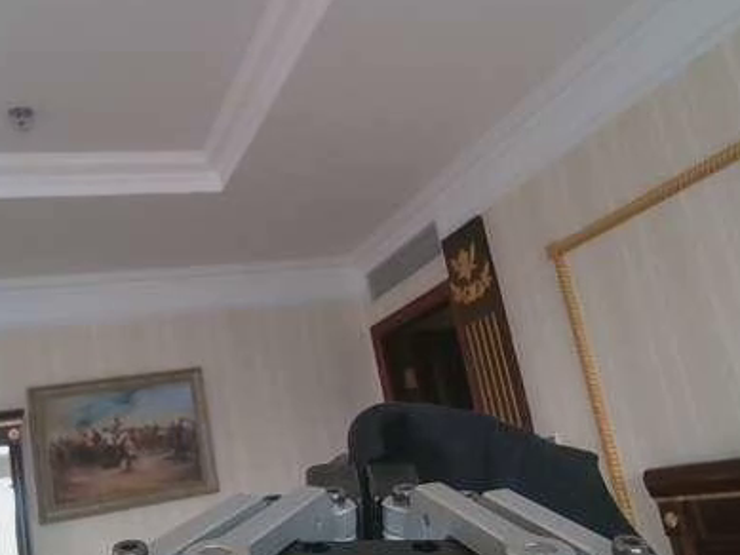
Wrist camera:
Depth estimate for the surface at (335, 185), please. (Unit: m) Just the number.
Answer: 3.08
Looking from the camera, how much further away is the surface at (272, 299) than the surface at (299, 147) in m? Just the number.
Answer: 1.20
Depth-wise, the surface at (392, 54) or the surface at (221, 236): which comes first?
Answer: surface at (392, 54)
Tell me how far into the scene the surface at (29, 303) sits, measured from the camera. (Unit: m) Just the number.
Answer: 3.35
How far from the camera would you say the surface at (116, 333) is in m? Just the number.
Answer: 3.48
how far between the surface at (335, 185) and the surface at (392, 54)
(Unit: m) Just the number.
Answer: 0.93
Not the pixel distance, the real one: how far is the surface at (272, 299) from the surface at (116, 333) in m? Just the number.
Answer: 0.81
